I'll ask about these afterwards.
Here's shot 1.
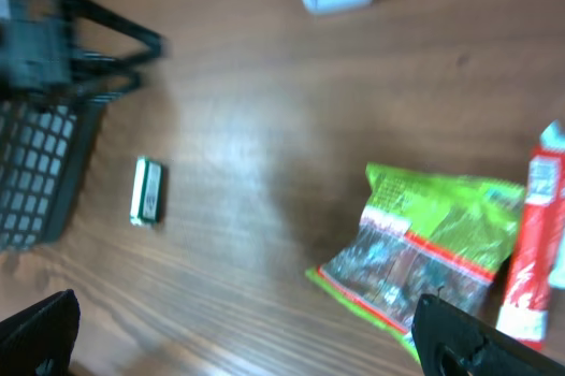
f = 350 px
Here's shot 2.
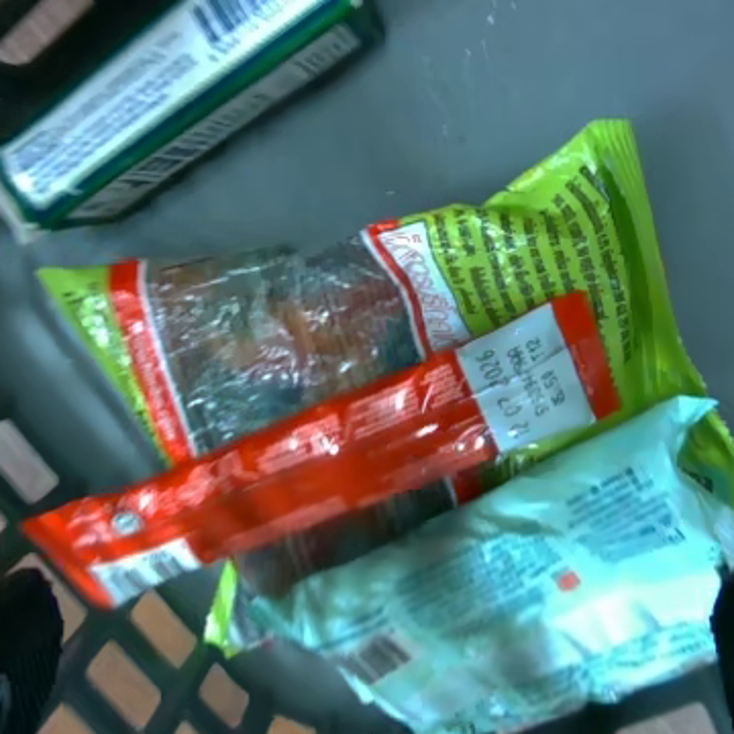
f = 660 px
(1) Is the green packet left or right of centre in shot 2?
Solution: Left.
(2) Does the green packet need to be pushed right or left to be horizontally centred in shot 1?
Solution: Left.
